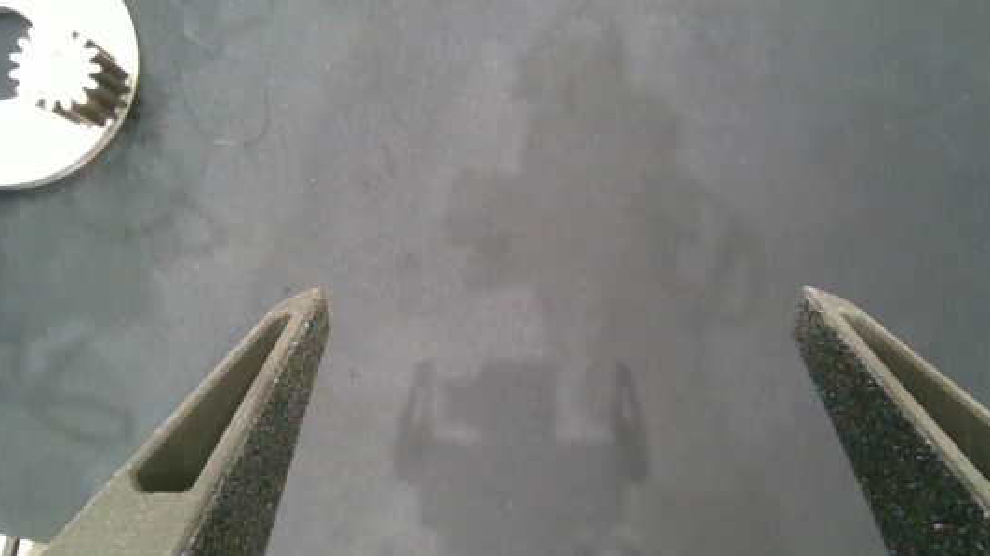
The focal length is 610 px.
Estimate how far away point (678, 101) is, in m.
0.328
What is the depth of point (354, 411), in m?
0.321
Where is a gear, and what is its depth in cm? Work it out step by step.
Pixel: (73, 80)
Opposite edges: (54, 109), (89, 40)
Apparent size = √((89 - 54)² + (109 - 40)²) = 77 px
True size ≈ 3.8 cm
Depth = focal length × true size / apparent size = 610 × 3.8 / 77 = 30.1 cm
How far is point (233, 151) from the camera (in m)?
0.323
